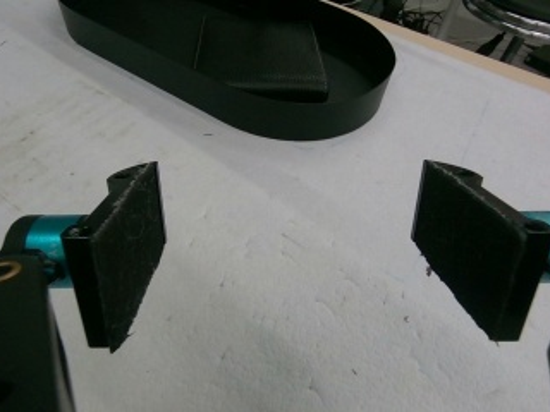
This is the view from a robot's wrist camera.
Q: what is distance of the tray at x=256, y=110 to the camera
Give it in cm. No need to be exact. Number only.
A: 23
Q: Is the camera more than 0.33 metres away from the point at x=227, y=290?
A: No.
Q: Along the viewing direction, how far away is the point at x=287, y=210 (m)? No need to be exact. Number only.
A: 0.21
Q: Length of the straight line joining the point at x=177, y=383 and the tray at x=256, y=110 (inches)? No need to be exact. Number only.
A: 6
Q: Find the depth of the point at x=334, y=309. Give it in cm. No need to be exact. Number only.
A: 17
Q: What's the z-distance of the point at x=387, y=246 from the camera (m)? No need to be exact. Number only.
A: 0.20
